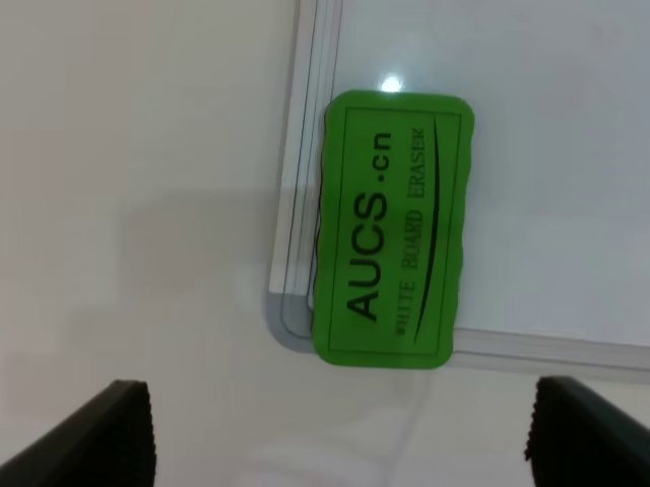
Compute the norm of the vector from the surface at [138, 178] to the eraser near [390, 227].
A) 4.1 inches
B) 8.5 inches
A) 4.1 inches
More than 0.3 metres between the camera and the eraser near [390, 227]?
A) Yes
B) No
B) No
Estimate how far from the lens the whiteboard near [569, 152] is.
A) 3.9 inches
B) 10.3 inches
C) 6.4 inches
B) 10.3 inches
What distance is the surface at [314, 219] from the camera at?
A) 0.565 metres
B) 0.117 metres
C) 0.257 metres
C) 0.257 metres
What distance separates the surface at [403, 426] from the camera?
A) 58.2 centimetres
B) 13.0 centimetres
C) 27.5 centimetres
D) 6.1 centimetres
C) 27.5 centimetres
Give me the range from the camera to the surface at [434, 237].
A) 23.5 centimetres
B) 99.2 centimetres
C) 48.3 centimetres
A) 23.5 centimetres
